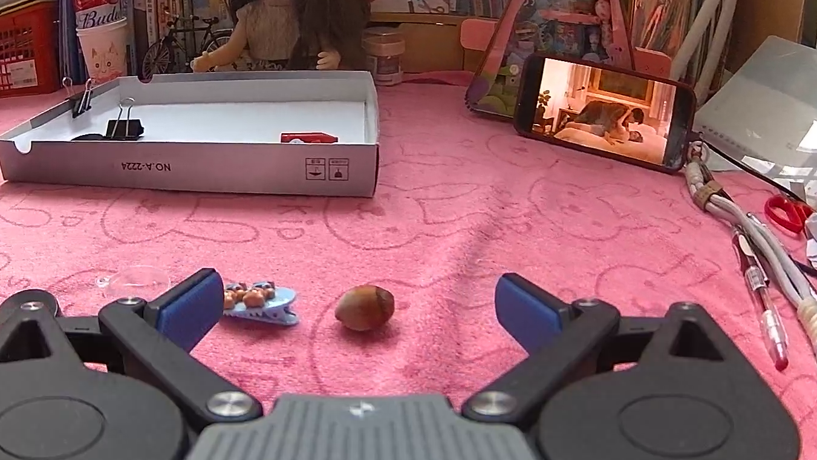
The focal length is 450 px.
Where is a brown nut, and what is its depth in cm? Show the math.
Pixel: (364, 308)
Opposite edges: (335, 308), (394, 308)
Span in the image = 394 − 335 = 59 px
Physical span ≈ 2.4 cm
Depth = focal length × physical span ÷ span in the image = 450 × 2.4 ÷ 59 = 18.3 cm
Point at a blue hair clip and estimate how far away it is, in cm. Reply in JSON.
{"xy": [268, 307], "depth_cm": 17.0}
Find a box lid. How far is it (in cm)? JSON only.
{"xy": [188, 168], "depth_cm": 27.6}
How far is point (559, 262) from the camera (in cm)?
21.9
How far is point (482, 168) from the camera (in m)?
0.332
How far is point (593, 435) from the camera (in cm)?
4.5
